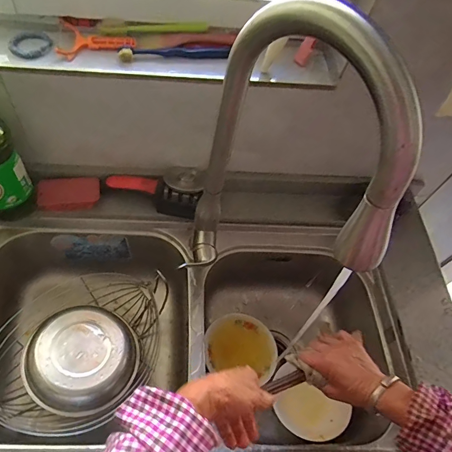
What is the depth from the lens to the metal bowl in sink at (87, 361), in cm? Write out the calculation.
Opposite edges: (21, 360), (139, 360)
Actual size across the view: about 21.3 cm
Size in pixels = 139 - 21 = 118 px
Focal length: about 370 px
Distance from the camera = focal length * actual size / size in pixels = 370 * 21.3 / 118 = 66.8 cm
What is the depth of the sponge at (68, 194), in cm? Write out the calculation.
Opposite edges: (36, 196), (100, 192)
Actual size across the view: about 12.0 cm
Size in pixels = sqrt((100 - 36)^2 + (196 - 192)^2) = 64 px
Distance from the camera = focal length * actual size / size in pixels = 370 * 12.0 / 64 = 69.4 cm
